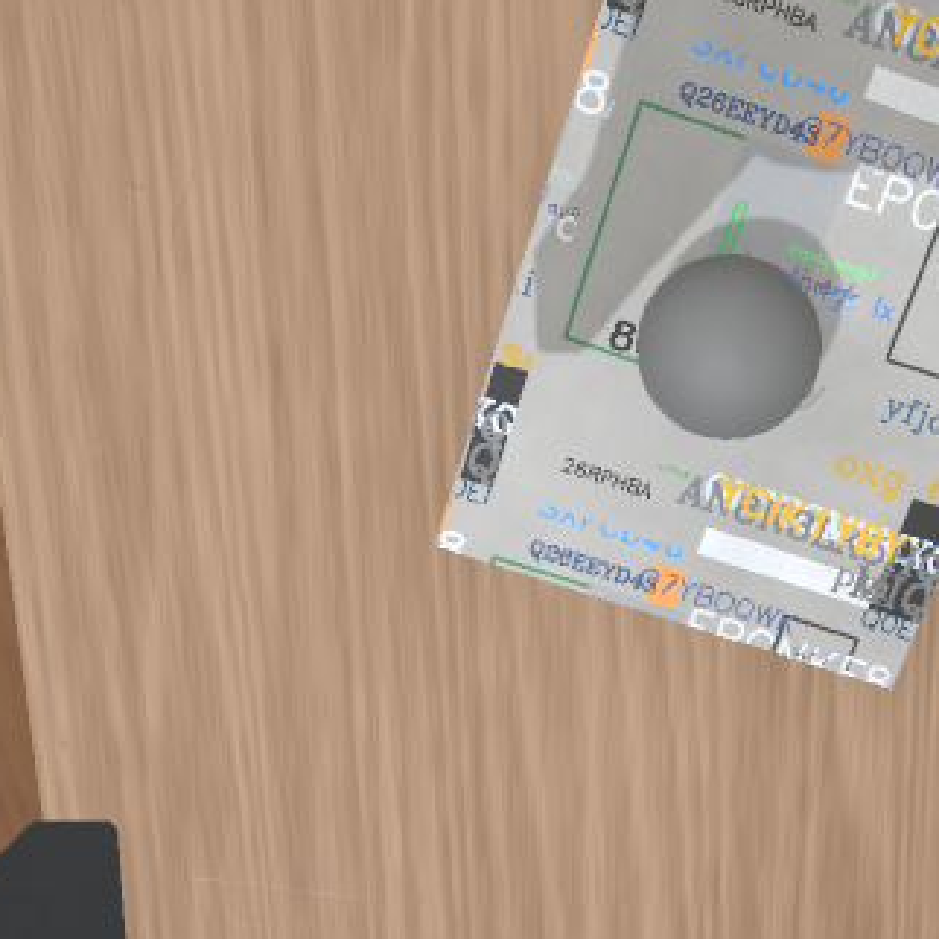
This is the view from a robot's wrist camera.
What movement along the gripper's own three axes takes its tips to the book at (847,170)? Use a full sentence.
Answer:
The move that takes the tool tip to the book at (847,170), in its own frame, is 57 millimeters right, 90 millimeters up and 173 millimeters forward.
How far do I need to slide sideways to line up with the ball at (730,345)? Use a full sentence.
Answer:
The off-center distance of the ball at (730,345) from the gripper centerline is 25 millimeters right.
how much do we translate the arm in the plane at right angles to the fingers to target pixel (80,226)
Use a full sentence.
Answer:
Before approaching pixel (80,226), the arm must first move 135 millimeters left and 78 millimeters up.
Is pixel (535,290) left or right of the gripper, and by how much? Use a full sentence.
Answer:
The sideways correction needed to align the end effector with pixel (535,290) is 19 millimeters left.
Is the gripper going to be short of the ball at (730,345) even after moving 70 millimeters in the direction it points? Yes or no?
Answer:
yes
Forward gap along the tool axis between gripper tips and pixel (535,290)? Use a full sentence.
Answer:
Along the gripper's pointing direction, pixel (535,290) lies ahead of the fingertips by 174 millimeters.
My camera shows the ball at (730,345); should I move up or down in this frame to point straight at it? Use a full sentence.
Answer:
The gripper, to aim squarely at the ball at (730,345), must move in the image up.
